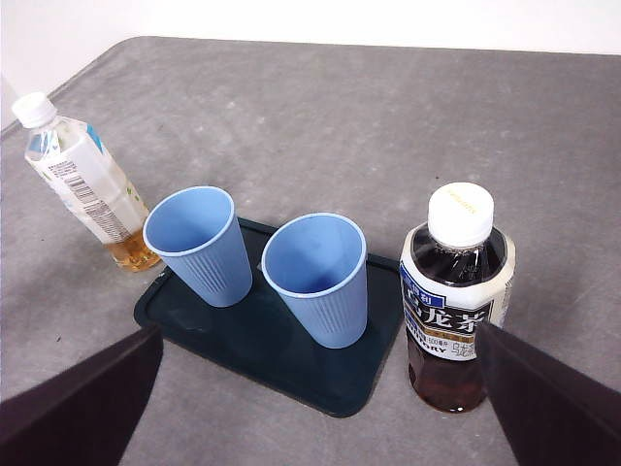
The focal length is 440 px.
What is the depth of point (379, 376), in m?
0.376
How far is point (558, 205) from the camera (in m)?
0.452
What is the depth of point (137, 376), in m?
0.108
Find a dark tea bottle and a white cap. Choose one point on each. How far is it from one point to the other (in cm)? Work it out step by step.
Dark tea bottle: at (458, 261), depth ~ 22.4 cm
White cap: at (460, 222), depth ~ 21.1 cm
Gap in the image plane ~ 2.0 cm
Depth gap = 22.4 - 21.1 = 1.3 cm
Straight-line distance = sqrt(gap in the image plane**2 + depth gap**2) = sqrt(2.0**2 + 1.3**2) = 2.4 cm
